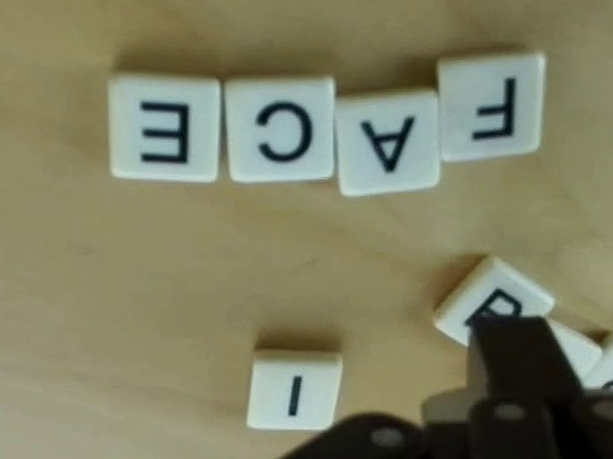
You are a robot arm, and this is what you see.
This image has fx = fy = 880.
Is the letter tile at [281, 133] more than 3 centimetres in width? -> no
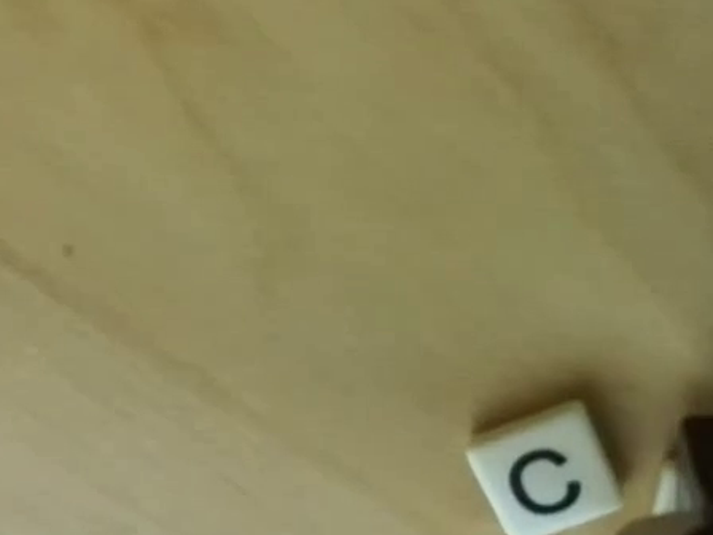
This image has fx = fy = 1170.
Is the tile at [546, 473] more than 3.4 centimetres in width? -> no
